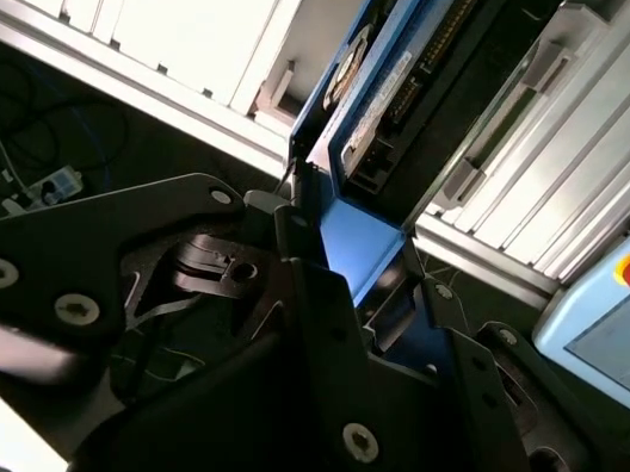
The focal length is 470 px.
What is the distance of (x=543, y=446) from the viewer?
0.10m

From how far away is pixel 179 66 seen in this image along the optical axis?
1.247 ft

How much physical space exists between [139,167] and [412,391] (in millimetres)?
1288

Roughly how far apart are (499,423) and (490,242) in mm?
415

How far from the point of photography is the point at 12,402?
6.1cm

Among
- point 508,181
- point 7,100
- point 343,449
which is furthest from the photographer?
point 7,100

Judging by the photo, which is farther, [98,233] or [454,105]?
[454,105]

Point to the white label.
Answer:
(388, 91)

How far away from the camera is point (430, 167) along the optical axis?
12.2 centimetres

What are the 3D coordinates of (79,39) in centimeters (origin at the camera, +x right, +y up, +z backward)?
(-18.4, 15.3, -36.6)

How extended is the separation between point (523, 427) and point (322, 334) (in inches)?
2.24

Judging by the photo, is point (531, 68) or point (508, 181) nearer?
point (531, 68)

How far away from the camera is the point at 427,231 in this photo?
463mm

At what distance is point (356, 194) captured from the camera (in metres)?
0.13

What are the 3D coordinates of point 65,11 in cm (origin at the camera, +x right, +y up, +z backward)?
(-19.1, 17.2, -35.9)

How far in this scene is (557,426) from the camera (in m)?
0.10

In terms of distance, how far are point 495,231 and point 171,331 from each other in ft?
4.07

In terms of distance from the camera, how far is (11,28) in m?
0.36
